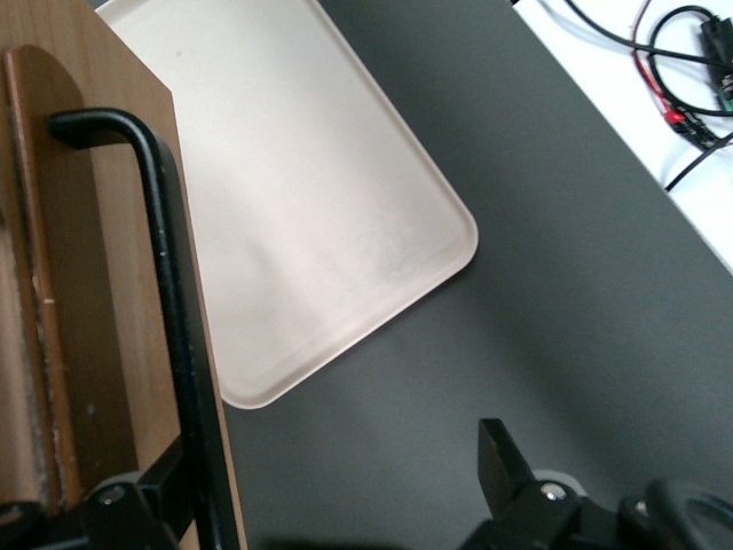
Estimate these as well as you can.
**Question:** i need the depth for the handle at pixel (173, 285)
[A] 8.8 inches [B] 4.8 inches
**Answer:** B

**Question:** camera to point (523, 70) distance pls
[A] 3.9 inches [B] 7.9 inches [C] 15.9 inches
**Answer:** C

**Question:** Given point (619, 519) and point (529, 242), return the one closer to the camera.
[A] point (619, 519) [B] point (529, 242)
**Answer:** A

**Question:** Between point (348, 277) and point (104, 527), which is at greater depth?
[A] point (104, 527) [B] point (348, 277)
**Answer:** B

